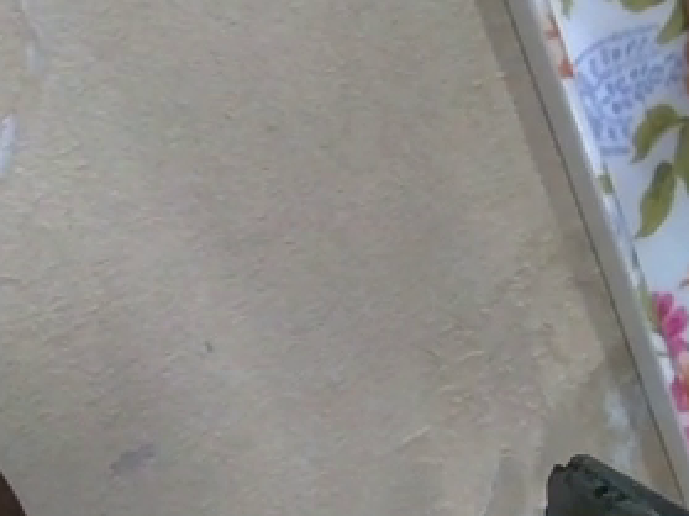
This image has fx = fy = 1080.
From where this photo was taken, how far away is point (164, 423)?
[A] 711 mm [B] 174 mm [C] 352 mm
B
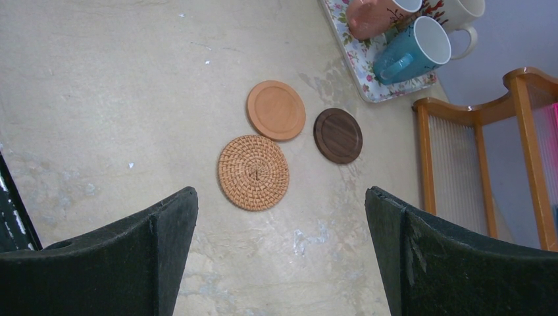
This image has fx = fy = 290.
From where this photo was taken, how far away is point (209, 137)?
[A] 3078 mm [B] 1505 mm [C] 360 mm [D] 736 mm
C
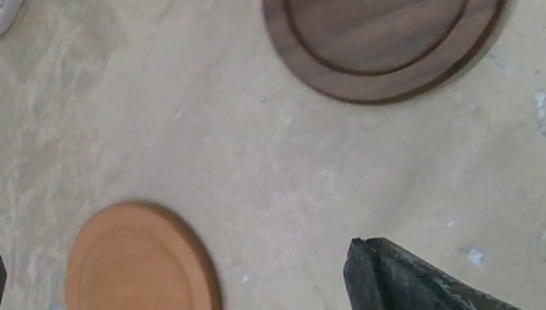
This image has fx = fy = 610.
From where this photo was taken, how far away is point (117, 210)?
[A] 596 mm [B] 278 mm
B
